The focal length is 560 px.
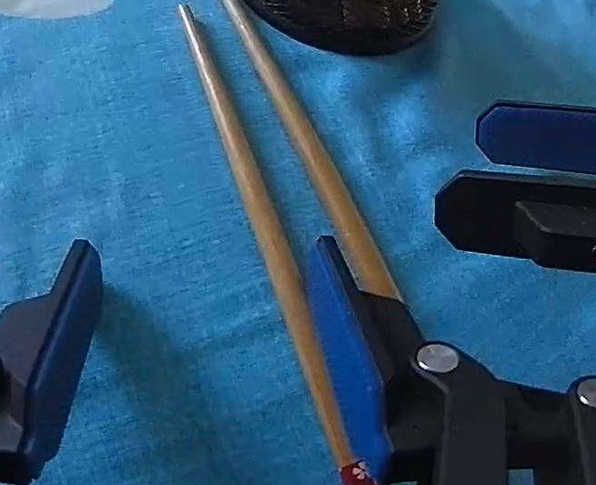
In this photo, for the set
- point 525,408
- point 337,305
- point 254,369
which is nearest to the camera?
point 525,408

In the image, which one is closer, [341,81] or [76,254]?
[76,254]

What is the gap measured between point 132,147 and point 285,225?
47mm

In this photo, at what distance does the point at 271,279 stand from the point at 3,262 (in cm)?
6.6

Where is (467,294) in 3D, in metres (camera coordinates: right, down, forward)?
(0.047, 0.016, 0.150)

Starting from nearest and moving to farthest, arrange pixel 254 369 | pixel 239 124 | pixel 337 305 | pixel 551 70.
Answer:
pixel 337 305
pixel 254 369
pixel 239 124
pixel 551 70

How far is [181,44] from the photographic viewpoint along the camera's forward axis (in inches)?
6.55

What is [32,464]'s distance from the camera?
6.8 cm

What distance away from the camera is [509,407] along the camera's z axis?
0.083 metres

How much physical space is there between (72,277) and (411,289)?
0.282ft

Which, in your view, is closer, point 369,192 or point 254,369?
point 254,369

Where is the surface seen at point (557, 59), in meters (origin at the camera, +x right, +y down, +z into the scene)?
(0.113, -0.070, 0.209)

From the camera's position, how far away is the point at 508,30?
210mm

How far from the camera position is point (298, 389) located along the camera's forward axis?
0.420 feet

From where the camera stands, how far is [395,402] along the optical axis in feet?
0.274

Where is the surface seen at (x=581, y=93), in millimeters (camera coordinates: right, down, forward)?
(118, -53, 203)

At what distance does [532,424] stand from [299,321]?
0.065m

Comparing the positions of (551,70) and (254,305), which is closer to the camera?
(254,305)

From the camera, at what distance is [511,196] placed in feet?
0.372

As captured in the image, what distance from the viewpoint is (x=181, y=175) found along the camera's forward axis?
0.146m

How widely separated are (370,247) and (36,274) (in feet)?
0.274

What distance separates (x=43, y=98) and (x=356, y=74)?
0.328 feet

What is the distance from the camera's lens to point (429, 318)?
0.473ft
